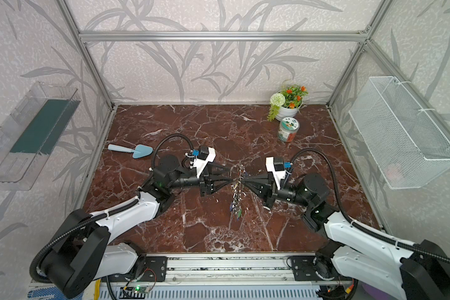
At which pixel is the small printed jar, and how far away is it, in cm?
(288, 127), 103.6 cm
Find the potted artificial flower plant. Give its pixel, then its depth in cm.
(287, 103), 106.6 cm
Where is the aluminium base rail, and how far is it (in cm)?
(282, 279), 74.0 cm
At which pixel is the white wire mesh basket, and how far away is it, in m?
(402, 154), 0.796 m
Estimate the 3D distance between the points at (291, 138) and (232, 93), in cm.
38.3
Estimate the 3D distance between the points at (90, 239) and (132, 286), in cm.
41.3
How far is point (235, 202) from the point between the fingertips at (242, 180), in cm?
8.9
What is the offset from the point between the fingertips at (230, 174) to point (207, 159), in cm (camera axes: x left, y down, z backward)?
7.1, -5.7, 6.3
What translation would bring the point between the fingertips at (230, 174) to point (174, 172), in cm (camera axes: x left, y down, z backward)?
15.8, -2.6, 8.9
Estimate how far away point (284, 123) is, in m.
1.05
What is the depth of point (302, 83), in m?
1.20
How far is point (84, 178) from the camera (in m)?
1.01
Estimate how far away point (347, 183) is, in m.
0.95
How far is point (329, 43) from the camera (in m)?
1.02
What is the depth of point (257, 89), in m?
1.23
